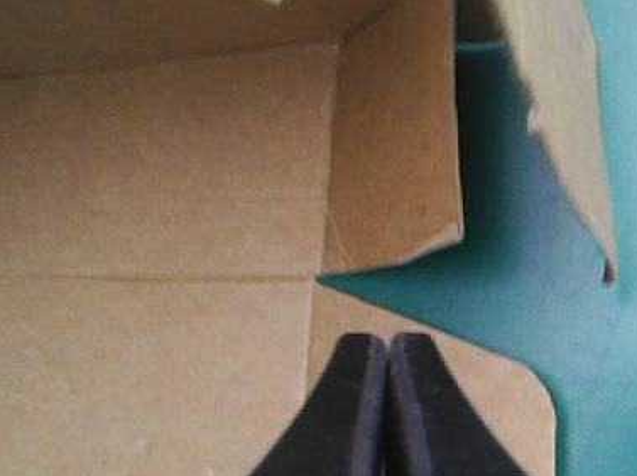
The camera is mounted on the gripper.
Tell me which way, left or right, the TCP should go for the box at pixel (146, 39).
That's left.
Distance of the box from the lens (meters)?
It's 0.342 meters away.
